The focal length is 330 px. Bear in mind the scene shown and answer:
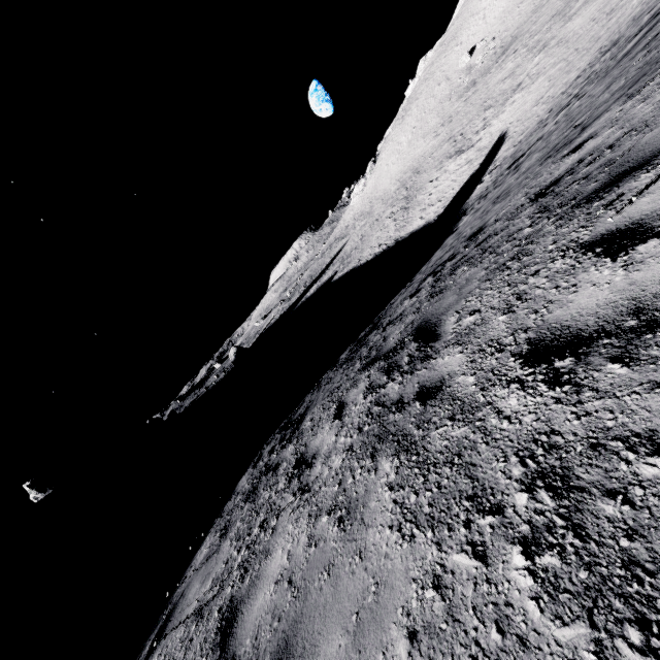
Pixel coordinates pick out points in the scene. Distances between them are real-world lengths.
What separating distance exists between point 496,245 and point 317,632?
16.8ft

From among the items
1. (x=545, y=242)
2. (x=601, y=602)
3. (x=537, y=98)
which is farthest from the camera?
(x=537, y=98)

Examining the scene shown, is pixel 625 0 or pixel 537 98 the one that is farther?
pixel 537 98

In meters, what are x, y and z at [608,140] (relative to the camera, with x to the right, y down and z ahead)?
(3.68, -2.49, 4.35)

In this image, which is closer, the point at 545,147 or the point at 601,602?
the point at 601,602

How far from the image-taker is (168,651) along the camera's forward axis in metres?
4.11

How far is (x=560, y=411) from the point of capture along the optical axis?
194 centimetres

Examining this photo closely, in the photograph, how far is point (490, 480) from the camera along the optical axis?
2010 millimetres

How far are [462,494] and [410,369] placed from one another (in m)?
2.18

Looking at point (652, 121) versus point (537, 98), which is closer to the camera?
point (652, 121)

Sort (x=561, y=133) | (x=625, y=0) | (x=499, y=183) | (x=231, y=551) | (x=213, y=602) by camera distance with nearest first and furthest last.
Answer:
(x=213, y=602)
(x=231, y=551)
(x=561, y=133)
(x=499, y=183)
(x=625, y=0)

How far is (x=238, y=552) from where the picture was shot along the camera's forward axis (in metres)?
4.68

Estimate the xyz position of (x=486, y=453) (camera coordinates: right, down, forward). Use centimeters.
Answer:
(104, 82, 219)

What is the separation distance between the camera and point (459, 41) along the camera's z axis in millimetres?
58375

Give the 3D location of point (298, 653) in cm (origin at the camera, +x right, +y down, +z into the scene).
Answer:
(-21, 220, 224)

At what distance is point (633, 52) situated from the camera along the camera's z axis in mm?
8305

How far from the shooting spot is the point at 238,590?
12.3 ft

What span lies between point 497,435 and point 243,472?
26.7ft

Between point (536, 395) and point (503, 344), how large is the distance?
0.76 m

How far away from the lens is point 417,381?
3824mm

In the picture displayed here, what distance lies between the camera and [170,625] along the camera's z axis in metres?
4.71

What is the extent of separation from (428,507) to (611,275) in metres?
2.06

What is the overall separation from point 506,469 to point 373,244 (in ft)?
153
